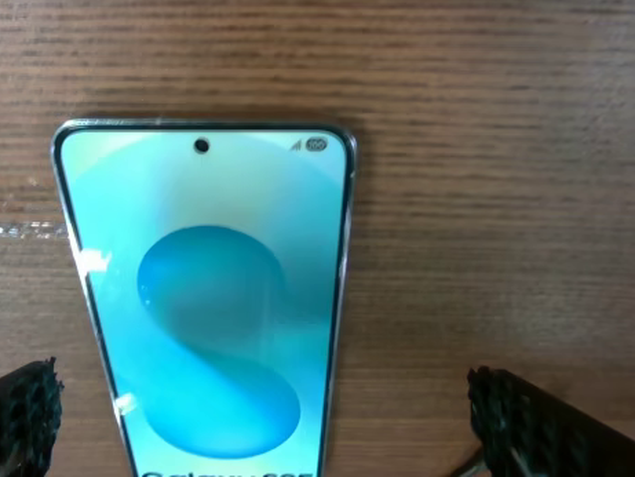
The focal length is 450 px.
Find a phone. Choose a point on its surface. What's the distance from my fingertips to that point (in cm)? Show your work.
Where the fingertips would meet: pixel (270, 388), depth ≈ 9.5 cm
Phone: pixel (208, 203), depth ≈ 11.0 cm
Ahead = object depth − fingertip depth = 11.0 − 9.5 = 1.5 cm
Right of the fingertips ≈ -1.5 cm
Down from the fingertips ≈ -4.0 cm
Total distance = √(ahead² + right² + down²) = √(1.5² + (-1.5)² + (-4.0)²) = 4.5 cm
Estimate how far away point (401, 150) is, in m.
0.114
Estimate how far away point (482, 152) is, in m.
0.115
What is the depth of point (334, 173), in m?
0.106
